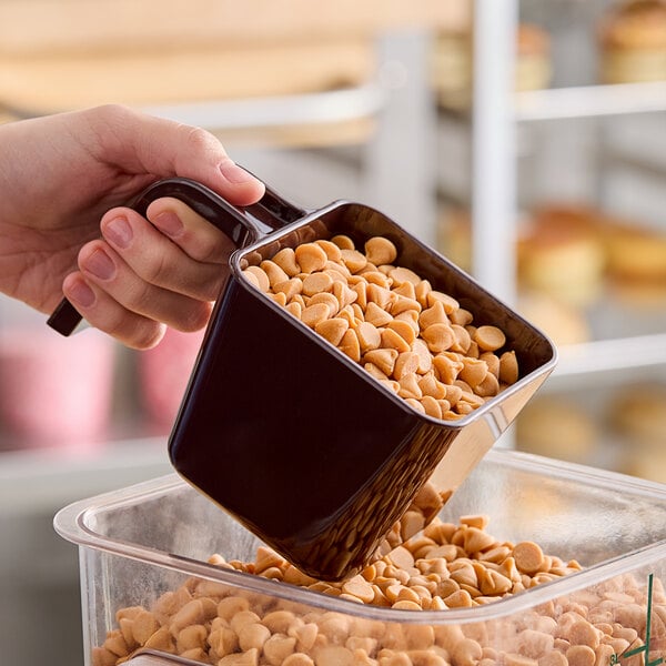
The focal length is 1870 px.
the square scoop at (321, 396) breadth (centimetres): 12
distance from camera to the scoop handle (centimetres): 69
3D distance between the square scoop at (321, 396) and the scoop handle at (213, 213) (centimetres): 12
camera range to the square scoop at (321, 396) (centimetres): 60
